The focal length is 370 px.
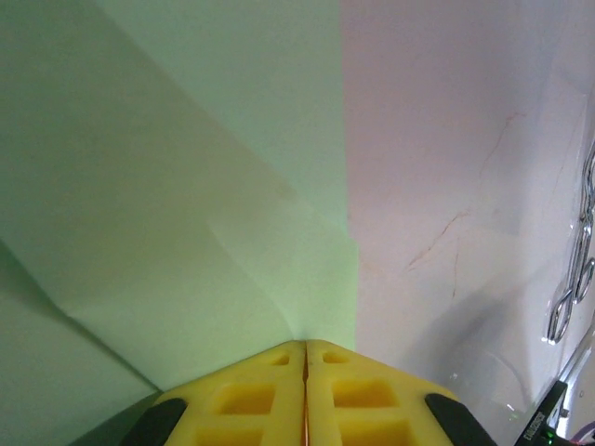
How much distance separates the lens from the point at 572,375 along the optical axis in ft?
1.48

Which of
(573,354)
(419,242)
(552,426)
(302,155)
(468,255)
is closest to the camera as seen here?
(302,155)

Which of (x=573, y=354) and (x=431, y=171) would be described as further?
(x=573, y=354)

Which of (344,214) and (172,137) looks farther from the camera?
(344,214)

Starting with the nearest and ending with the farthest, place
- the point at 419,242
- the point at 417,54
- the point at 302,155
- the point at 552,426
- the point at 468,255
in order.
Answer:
the point at 302,155 → the point at 417,54 → the point at 419,242 → the point at 468,255 → the point at 552,426

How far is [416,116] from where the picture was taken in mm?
108

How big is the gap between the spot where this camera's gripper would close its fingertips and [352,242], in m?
0.03

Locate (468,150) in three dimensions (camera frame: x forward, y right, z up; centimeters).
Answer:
(13.6, 6.4, 2.7)

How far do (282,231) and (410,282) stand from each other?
0.07 m

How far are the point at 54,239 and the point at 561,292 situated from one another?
37.6 centimetres

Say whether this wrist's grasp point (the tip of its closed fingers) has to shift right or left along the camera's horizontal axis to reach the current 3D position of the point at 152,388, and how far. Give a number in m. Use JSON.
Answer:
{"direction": "left", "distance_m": 0.029}

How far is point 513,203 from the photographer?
0.18 metres

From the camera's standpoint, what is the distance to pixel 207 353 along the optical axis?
0.07m

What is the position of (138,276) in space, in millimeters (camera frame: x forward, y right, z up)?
(61, -27, -9)

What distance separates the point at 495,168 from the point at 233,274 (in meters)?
0.13

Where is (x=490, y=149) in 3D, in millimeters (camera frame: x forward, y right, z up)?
(149, 79, 30)

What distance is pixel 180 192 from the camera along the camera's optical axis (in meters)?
0.06

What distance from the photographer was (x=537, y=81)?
0.17 metres

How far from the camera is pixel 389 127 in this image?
0.10 m

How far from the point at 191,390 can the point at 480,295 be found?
0.15 meters

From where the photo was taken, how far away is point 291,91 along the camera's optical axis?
0.07 meters

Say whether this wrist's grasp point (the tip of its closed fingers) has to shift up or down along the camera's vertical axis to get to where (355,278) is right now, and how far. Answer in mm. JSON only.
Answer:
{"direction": "up", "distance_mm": 19}

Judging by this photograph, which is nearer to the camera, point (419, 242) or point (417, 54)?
point (417, 54)

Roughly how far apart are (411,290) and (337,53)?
0.08 m

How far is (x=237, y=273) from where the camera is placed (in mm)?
75

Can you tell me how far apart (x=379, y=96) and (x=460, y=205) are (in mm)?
67

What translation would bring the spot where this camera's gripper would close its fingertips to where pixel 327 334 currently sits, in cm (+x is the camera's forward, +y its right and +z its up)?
(0.7, 0.7, 0.4)
